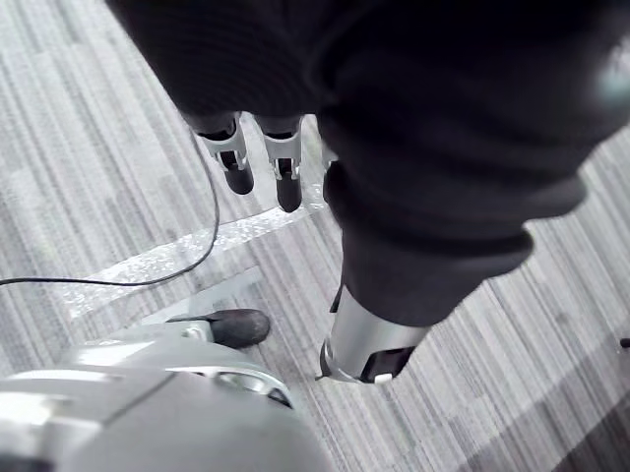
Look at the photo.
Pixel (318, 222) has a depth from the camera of 623 mm.
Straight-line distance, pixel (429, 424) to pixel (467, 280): 683 mm.
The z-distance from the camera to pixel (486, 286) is 705 mm.
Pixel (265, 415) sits 181 mm from the camera.
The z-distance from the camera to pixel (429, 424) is 623 mm.
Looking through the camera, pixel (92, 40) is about 568 mm away.
